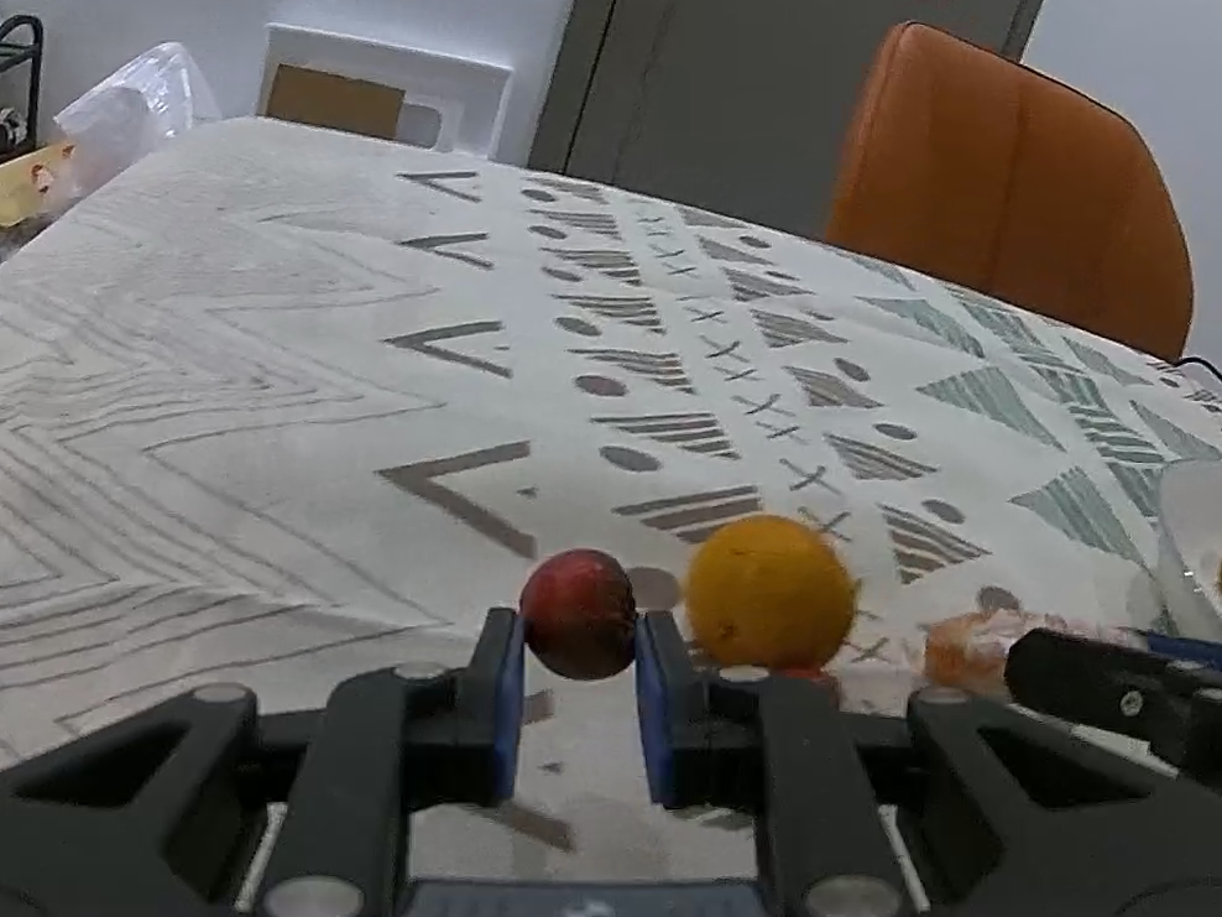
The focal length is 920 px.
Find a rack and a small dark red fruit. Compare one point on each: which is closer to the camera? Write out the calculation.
Rack: at (6, 53), depth ≈ 136.1 cm
Small dark red fruit: at (576, 607), depth ≈ 14.8 cm
Depths: 14.8 < 136.1
Closer to the camera: small dark red fruit
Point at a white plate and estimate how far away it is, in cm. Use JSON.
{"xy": [1215, 506], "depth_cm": 33.3}
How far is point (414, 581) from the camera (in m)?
0.216
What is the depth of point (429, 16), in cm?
152.8
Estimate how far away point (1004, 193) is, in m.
0.816
